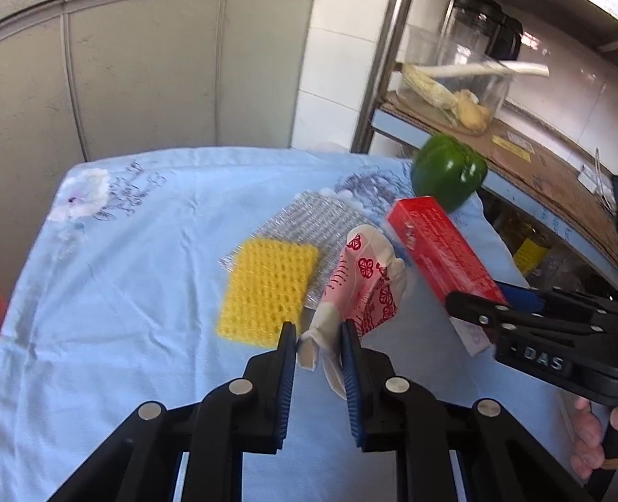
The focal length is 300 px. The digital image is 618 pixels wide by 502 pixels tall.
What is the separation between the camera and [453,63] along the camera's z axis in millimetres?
450

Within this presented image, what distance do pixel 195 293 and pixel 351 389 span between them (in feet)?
0.54

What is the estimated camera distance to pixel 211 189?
290 millimetres

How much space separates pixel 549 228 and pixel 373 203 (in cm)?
34.8

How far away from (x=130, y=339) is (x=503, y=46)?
2.498 ft

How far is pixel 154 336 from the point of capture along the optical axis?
0.18m

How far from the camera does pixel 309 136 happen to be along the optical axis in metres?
1.10

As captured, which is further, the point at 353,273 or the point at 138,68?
the point at 138,68

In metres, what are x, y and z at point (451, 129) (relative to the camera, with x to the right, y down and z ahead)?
(0.241, -0.209, 0.443)

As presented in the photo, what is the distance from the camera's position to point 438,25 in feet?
1.95

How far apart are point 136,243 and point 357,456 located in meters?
0.24

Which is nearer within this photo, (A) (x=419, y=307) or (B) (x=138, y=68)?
(A) (x=419, y=307)

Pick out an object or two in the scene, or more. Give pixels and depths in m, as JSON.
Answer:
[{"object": "metal shelf", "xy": [541, 168], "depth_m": 0.437}, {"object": "blue tablecloth", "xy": [127, 314], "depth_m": 0.190}, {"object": "red carton", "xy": [439, 241], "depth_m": 0.217}, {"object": "pink-and-white paper bag", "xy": [366, 275], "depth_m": 0.152}, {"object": "yellow sponge", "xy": [266, 295], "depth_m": 0.199}]

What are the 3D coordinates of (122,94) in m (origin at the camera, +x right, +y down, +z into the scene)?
(-0.412, -0.341, 0.499)

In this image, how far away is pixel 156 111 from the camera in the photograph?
603 millimetres

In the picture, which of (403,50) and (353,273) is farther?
(403,50)

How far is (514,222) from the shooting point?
664 mm

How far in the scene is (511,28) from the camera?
0.39 meters
